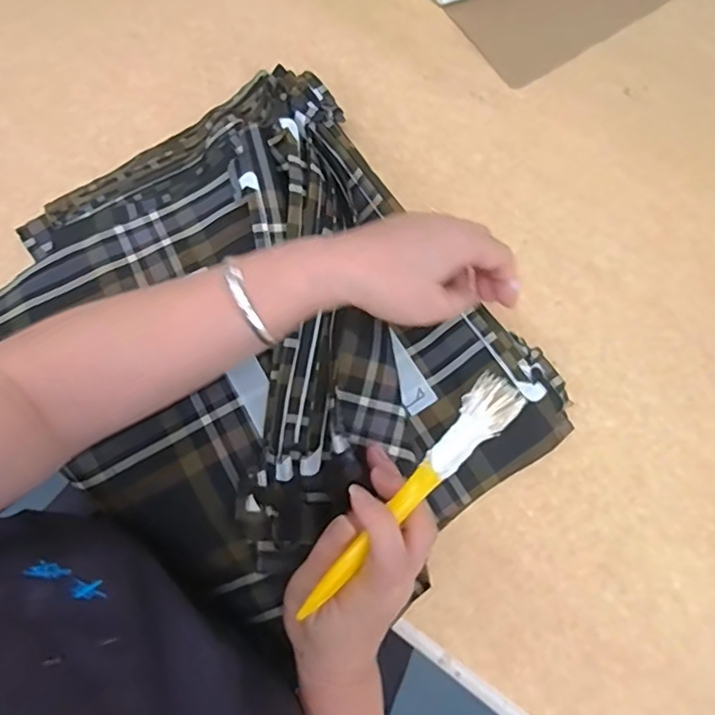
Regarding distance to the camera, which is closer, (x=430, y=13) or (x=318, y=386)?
(x=318, y=386)

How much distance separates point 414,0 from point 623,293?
0.343 metres

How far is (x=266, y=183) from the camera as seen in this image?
0.419 meters

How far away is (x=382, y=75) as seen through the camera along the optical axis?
521 millimetres

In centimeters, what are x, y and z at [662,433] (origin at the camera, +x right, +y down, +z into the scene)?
(24.4, 5.9, 48.8)

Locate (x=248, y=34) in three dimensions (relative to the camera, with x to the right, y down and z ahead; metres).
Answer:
(-0.103, -0.305, 0.518)

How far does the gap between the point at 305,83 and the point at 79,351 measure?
29.7 cm

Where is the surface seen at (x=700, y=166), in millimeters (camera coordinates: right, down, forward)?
(312, -175, 528)

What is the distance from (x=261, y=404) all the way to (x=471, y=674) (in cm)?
23.4

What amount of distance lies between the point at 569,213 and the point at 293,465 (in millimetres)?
325

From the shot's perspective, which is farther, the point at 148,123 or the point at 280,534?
the point at 148,123

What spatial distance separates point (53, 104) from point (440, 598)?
0.516 meters

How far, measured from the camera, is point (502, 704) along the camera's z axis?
1.405 feet

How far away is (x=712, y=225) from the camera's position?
1.707 feet

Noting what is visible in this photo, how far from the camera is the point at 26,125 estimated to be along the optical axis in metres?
0.482

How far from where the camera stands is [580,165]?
0.523 metres

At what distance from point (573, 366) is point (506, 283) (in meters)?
0.141

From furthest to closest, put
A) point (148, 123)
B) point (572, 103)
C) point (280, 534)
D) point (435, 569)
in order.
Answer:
point (572, 103), point (148, 123), point (435, 569), point (280, 534)

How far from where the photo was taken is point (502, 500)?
0.459 metres

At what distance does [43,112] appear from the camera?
1.593 ft

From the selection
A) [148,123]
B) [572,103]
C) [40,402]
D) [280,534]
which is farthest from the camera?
[572,103]

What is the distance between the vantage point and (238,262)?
0.335 m

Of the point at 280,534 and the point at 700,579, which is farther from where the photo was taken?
the point at 700,579
